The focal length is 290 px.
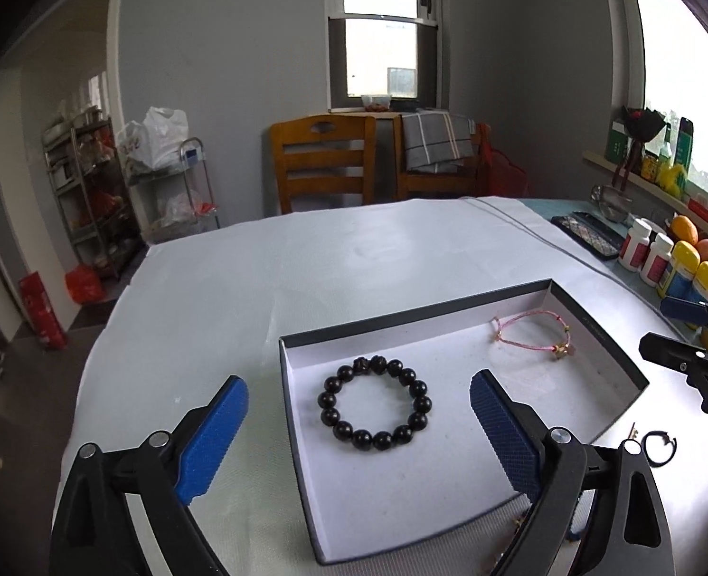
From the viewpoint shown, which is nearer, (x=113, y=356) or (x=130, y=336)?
(x=113, y=356)

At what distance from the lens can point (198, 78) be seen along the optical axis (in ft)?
2.703

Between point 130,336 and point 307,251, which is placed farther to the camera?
point 307,251

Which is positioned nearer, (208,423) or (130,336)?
(208,423)

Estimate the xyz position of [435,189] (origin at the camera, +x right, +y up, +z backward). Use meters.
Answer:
(0.337, 0.409, -1.134)

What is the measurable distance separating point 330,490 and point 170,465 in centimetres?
14.1

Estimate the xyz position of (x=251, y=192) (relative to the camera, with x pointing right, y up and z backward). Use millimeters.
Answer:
(-446, 419, -1177)

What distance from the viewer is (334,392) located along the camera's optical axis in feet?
0.726

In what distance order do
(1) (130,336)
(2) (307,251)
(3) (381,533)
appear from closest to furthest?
(3) (381,533) → (1) (130,336) → (2) (307,251)

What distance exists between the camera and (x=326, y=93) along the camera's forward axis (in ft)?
3.374

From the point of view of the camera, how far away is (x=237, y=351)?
26.9cm

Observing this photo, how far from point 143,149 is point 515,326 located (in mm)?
1136

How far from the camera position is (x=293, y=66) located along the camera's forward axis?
2.994ft

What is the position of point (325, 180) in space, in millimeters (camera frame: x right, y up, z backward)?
(-119, 438, -1131)

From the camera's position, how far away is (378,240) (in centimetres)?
43.9

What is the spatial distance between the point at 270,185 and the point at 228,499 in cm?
122.4

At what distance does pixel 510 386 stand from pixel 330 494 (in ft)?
0.565

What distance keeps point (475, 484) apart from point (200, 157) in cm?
122.2

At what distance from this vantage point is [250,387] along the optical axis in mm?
235

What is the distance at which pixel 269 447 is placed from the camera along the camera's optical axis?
19.0cm

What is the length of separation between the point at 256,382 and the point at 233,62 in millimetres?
1214

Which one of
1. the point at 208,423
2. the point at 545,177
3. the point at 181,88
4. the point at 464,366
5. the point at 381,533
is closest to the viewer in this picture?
the point at 208,423

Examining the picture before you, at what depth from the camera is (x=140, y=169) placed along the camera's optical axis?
0.787 m
